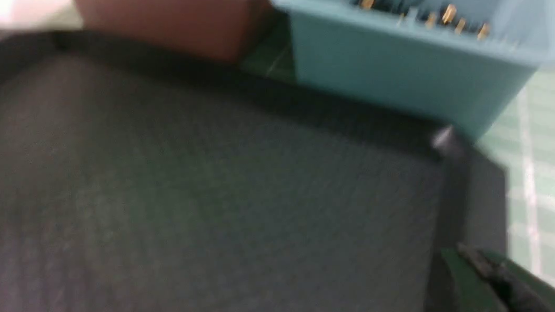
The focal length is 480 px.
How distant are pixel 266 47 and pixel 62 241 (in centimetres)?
30.3

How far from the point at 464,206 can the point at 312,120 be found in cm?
14.9

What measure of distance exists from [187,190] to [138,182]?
0.035 metres

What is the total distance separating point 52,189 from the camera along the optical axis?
32.7 cm

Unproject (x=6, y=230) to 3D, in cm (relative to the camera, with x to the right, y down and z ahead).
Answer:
(-16.6, 4.6, 29.8)

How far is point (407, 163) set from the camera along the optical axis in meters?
0.371

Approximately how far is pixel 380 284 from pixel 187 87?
251 mm

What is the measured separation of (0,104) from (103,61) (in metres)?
0.096

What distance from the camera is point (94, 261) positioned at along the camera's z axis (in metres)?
0.283

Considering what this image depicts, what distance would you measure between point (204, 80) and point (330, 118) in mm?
119

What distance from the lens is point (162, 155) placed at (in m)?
0.360

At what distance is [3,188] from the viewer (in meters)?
0.325

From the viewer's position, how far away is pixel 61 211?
0.312 metres

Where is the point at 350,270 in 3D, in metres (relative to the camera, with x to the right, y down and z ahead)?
(0.044, 0.070, 0.288)

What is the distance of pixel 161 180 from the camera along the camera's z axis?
33.9 centimetres

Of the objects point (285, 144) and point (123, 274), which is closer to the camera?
point (123, 274)

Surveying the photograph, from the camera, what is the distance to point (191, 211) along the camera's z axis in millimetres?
318

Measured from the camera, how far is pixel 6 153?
352 mm

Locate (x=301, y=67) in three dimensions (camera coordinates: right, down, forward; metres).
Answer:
(0.021, -0.077, 0.410)

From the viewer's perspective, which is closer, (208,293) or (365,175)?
(208,293)
